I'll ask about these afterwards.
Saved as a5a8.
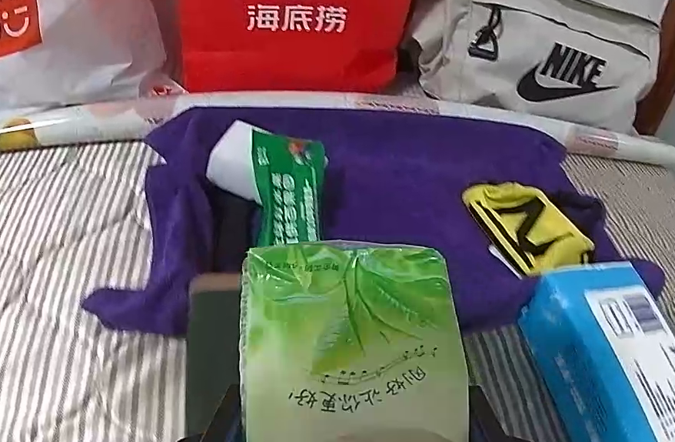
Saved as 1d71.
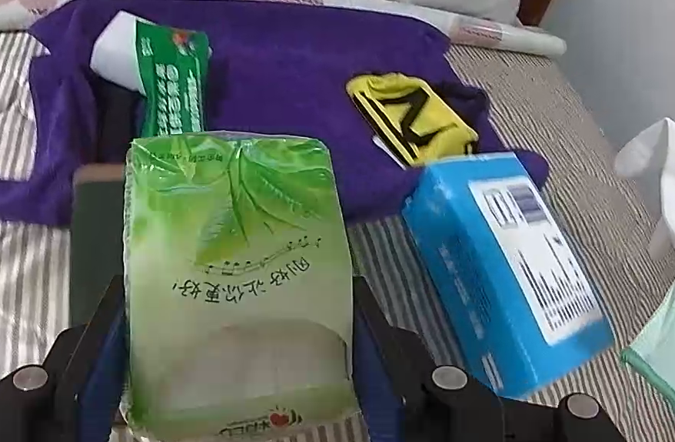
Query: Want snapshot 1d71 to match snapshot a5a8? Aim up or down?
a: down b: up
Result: b: up
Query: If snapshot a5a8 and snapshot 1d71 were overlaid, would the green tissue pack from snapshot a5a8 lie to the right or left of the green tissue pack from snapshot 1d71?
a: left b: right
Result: b: right
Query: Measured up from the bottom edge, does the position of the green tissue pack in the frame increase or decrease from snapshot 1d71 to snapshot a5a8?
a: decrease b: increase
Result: a: decrease
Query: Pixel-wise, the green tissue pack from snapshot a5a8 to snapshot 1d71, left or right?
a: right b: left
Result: b: left
